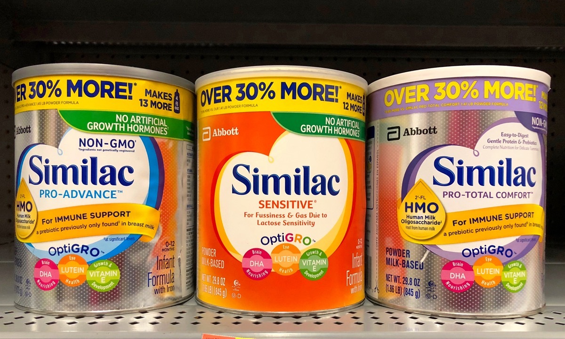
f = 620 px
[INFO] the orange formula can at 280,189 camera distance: 45.7 centimeters
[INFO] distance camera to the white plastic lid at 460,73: 45.9 centimeters
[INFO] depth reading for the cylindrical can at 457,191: 45.8 centimeters
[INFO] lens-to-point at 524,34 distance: 61.9 centimeters
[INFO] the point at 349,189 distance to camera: 47.4 centimeters
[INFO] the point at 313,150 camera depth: 46.1 centimeters
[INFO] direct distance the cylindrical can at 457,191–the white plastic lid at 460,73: 8.7 centimeters
